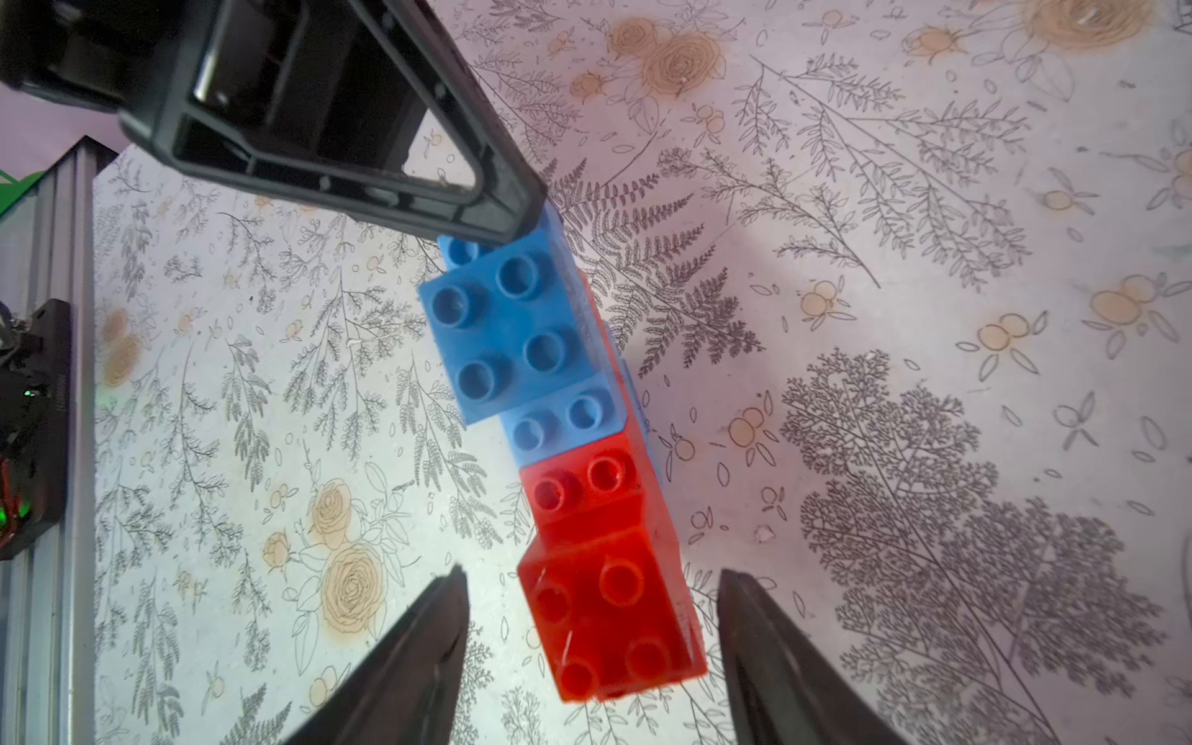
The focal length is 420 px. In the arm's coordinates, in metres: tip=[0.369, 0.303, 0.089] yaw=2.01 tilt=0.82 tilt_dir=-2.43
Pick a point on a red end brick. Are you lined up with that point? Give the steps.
Red end brick: pixel (606, 619)
Where the gripper would land, going straight down: (610, 607)
Offset right in the image ≈ 0.000 m
Offset up in the image ≈ -0.001 m
Image right, in the arm's axes = (cos(yaw), sin(yaw)) = (cos(2.01), sin(2.01)) = (-0.425, 0.905)
Image up, in the arm's axes = (-sin(yaw), cos(yaw)) = (-0.905, -0.425)
Move = offset right × image right + offset up × image up = 0.000 × (-0.425, 0.905) + (-0.001) × (-0.905, -0.425) = (0.001, 0.000) m
New position = tip + move = (0.369, 0.303) + (0.001, 0.000) = (0.370, 0.303) m
Distance to move = √(0.001² + 0.000²) = 0.001 m
Lined up (within 0.02 m)? 0.001 < 0.02, so yes
